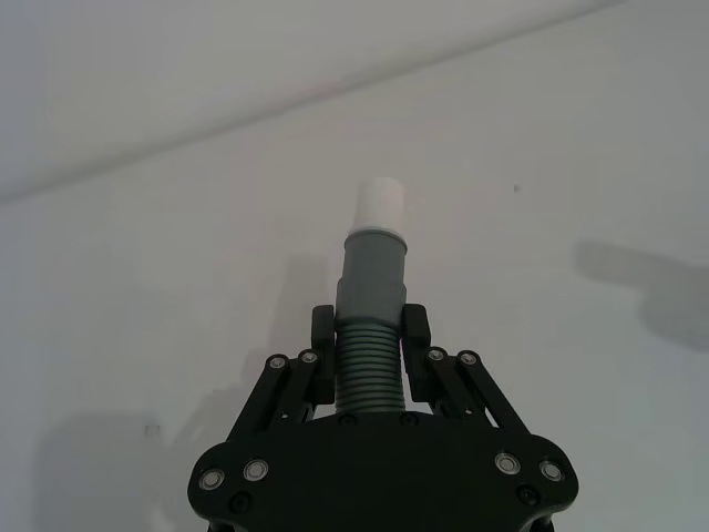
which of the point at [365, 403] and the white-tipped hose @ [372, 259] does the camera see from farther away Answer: Looking at the point at [365, 403] and the white-tipped hose @ [372, 259], the one further back is the white-tipped hose @ [372, 259].
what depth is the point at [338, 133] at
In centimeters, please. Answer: The point at [338, 133] sits 31.1 centimeters from the camera.
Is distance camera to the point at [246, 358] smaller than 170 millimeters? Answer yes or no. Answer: No
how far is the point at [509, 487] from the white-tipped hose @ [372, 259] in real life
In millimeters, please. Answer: The white-tipped hose @ [372, 259] and the point at [509, 487] sit about 92 millimeters from each other.
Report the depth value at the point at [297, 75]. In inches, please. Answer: The point at [297, 75] is at a depth of 13.4 inches.
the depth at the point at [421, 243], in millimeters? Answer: Looking through the camera, the point at [421, 243] is about 256 millimeters away.
